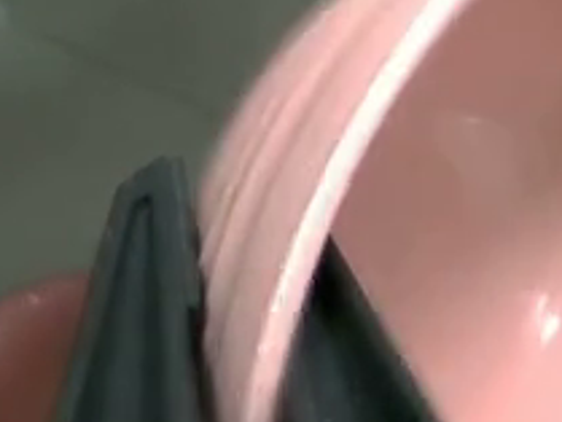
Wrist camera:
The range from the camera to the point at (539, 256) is 175 mm.
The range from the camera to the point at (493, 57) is 154 mm.
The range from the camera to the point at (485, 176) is 167 mm.
